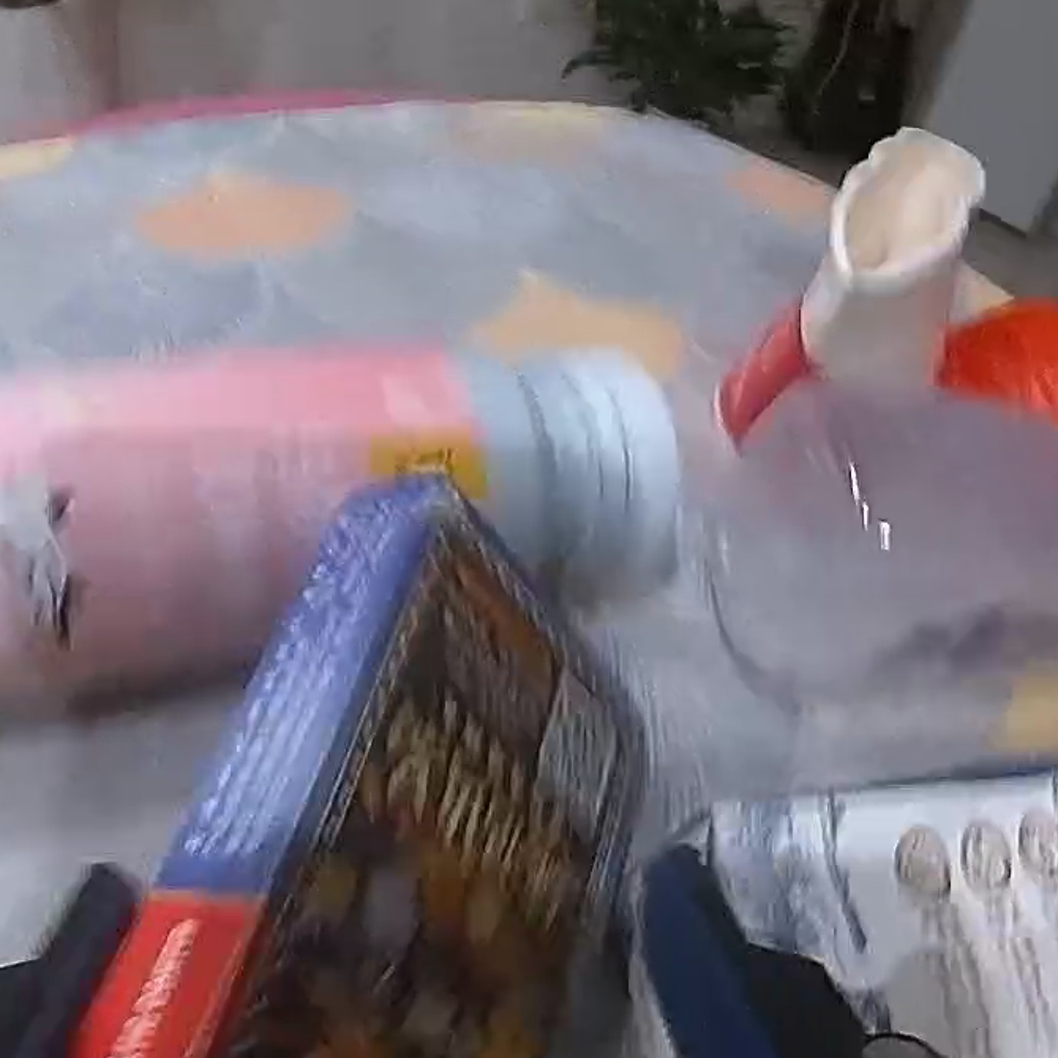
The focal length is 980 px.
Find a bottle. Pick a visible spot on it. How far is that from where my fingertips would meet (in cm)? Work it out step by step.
Where the fingertips would meet: at (391, 888), depth ≈ 13.1 cm
Bottle: at (21, 540), depth ≈ 11.3 cm
Forward = object depth − fingertip depth = 11.3 − 13.1 = -1.8 cm
Right of the fingertips ≈ -4.5 cm
Down from the fingertips ≈ -4.6 cm
Straight-line distance = √(forward² + right² + down²) = √((-1.8)² + (-4.5)² + (-4.6)²) = 6.7 cm
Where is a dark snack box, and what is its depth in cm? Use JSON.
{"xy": [337, 989], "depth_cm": 8.5}
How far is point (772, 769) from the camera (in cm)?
15.9
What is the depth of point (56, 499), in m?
0.115
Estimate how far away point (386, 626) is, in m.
0.102
